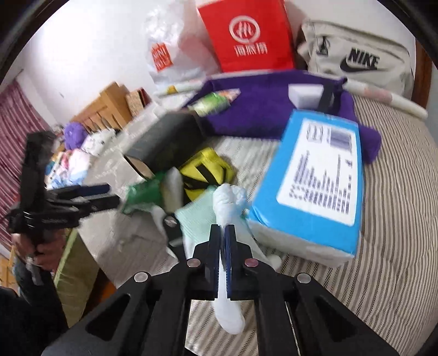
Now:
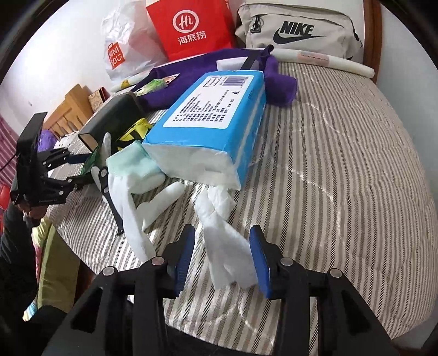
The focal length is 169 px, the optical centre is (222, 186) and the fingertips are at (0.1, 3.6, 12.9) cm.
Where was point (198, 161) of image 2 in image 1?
[315, 251]
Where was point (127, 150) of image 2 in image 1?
[206, 204]
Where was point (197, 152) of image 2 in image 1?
[321, 248]
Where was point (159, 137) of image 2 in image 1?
[276, 221]
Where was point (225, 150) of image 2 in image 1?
[352, 251]
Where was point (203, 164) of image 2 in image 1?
[319, 254]
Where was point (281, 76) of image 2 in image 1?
[368, 129]
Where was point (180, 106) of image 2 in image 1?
[290, 170]
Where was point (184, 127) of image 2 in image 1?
[310, 214]
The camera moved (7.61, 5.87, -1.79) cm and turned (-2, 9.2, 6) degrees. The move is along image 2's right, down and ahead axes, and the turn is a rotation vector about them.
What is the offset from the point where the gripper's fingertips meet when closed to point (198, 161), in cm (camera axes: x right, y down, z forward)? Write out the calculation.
Match in image 1: (315, 251)
Lens distortion: too large to triangulate
Estimated depth ≈ 13.6 cm
Right of the camera = (x - centre x) * depth / focal length = (198 - 222) * 13.6 / 169 = -1.9 cm
Down from the camera = (y - centre y) * depth / focal length = (161 - 186) * 13.6 / 169 = -2.0 cm
Offset = (right, down, depth) - fingertips = (-1.9, -2.0, 13.6) - (0.1, 3.6, 12.9) = (-2.0, -5.6, 0.7) cm
Between the fingers? no
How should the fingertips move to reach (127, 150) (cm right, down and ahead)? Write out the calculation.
Match in image 1: (206, 204)
Lens distortion: too large to triangulate
Estimated depth ≈ 18.1 cm
Right of the camera ≈ -11.6 cm
Down from the camera ≈ -4.4 cm
Offset = (right, down, depth) - fingertips = (-11.6, -4.4, 18.1) - (0.1, 3.6, 12.9) = (-11.7, -8.0, 5.2) cm
Between the fingers? no
